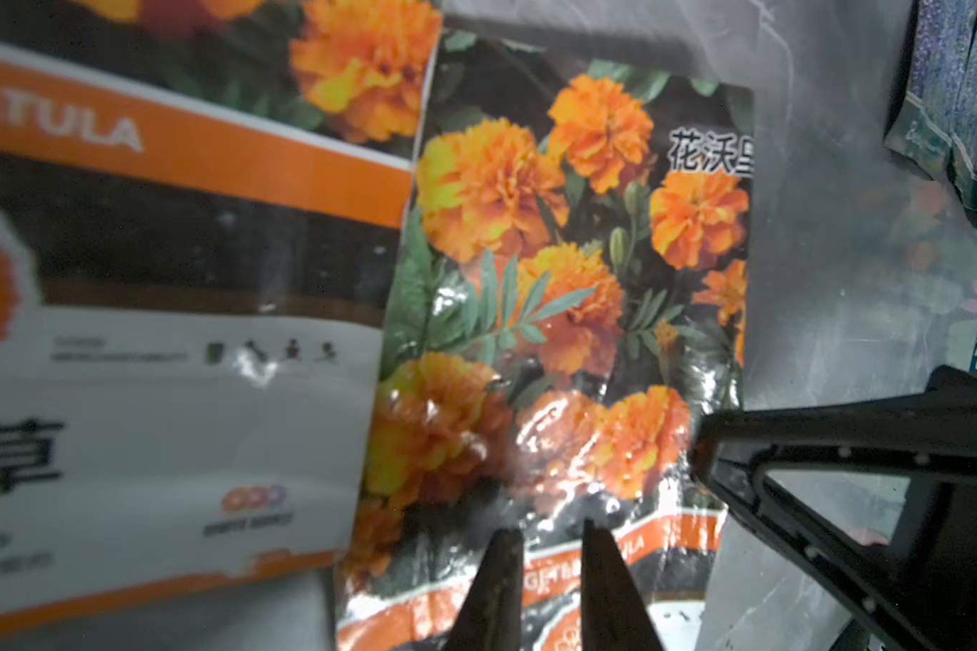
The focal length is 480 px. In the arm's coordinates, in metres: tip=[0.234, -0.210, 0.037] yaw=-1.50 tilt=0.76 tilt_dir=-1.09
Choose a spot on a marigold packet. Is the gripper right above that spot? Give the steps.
Marigold packet: at (569, 307)
Going straight down, the gripper lands at: (520, 517)
Offset right in the image ≈ 0.013 m
Offset up in the image ≈ 0.042 m
Image right, in the arm's axes = (cos(yaw), sin(yaw)) = (cos(-1.50), sin(-1.50)) = (0.071, -0.997)
Image up, in the arm's axes = (-sin(yaw), cos(yaw)) = (0.997, 0.071)
Move = offset right * image right + offset up * image up = 0.013 * (0.071, -0.997) + 0.042 * (0.997, 0.071) = (0.043, -0.010) m
Target = tip + move = (0.234, -0.210) + (0.043, -0.010) = (0.277, -0.220) m
Length of the move = sqrt(0.043^2 + (-0.010)^2) = 0.044 m
Lined up (within 0.02 m)? 0.044 >= 0.02, so no
